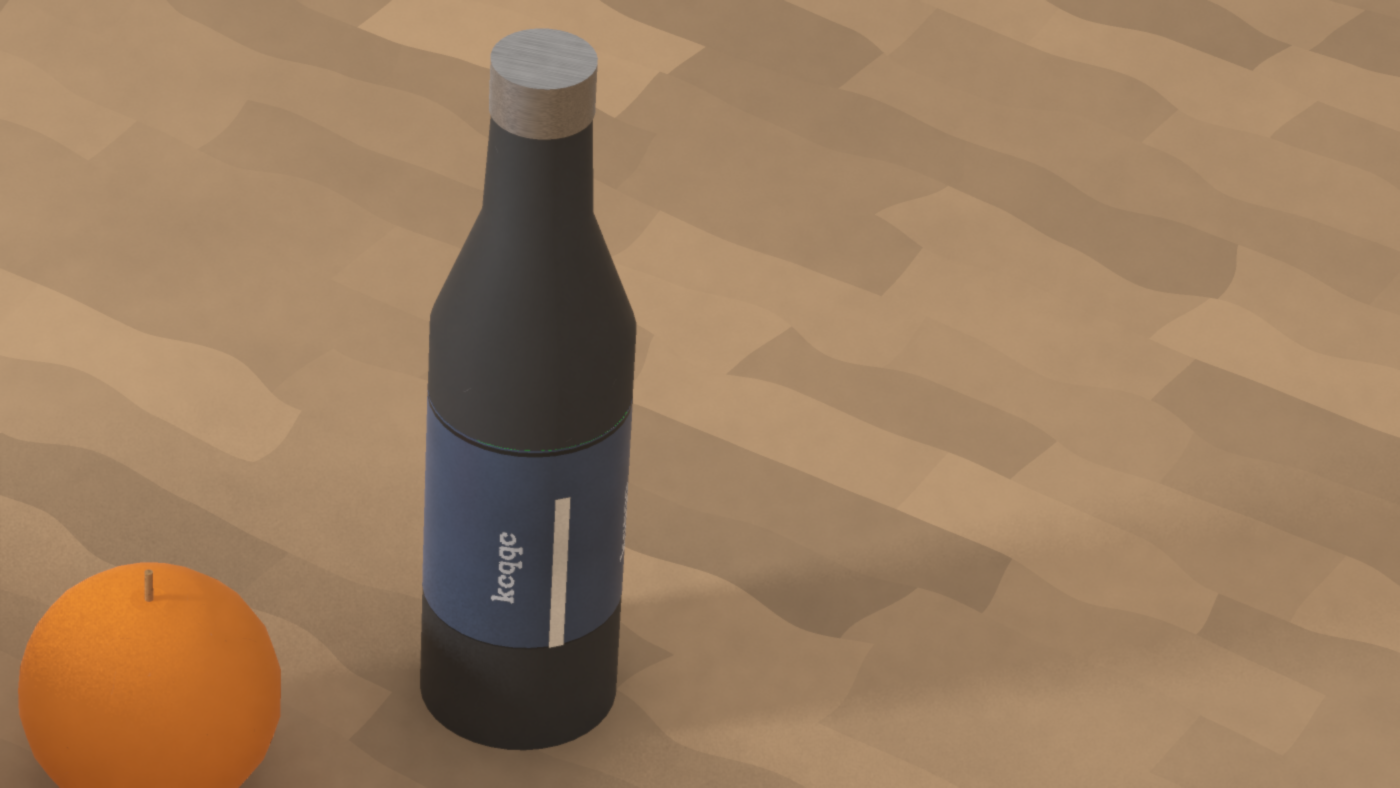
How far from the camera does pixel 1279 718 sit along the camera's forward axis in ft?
5.49

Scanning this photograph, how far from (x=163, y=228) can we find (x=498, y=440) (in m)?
0.30

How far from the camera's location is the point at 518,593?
160.7 cm

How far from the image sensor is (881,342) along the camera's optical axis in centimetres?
181.4

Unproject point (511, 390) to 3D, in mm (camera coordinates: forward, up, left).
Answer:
(1562, 1, 54)

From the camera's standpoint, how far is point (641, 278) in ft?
6.02

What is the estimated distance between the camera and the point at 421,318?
1812 millimetres

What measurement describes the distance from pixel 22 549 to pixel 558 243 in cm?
25.1

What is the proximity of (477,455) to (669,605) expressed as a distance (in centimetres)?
14.2

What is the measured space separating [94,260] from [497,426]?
0.30 metres

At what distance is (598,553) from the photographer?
1610 mm

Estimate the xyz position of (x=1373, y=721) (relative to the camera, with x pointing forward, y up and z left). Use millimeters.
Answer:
(1676, -100, -206)

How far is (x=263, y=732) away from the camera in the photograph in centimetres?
159.1

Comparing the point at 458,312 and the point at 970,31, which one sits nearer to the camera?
the point at 458,312

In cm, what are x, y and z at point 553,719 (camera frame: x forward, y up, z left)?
(164.0, -9.7, 4.4)

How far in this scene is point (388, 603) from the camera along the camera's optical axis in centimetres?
169.6

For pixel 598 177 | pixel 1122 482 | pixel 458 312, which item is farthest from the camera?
pixel 598 177

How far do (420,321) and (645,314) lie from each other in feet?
0.25

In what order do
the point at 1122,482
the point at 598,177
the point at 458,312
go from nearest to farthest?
the point at 458,312 → the point at 1122,482 → the point at 598,177

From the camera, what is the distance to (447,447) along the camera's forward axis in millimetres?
1588

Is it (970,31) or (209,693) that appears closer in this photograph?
(209,693)

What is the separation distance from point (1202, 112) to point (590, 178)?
1.436ft

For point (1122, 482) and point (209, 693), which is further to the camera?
point (1122, 482)
